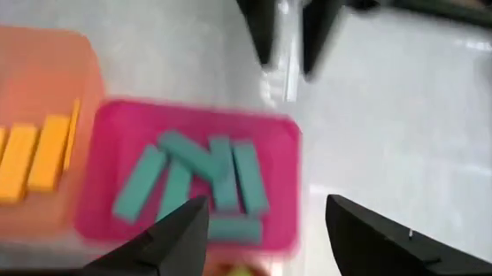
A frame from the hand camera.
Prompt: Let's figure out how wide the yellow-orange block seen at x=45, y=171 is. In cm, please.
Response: I'd put it at 2.6 centimeters.

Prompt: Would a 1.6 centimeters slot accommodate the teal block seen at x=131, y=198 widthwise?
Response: No

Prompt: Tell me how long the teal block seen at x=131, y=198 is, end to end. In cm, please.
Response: 7.6 centimeters end to end.

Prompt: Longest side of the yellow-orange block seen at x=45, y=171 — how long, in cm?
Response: My estimate is 7.9 centimeters.

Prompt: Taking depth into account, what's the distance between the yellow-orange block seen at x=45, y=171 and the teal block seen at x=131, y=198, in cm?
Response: Best guess: 8.5 centimeters.

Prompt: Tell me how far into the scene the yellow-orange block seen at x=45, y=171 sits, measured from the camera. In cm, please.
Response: It's 27.5 centimeters away.

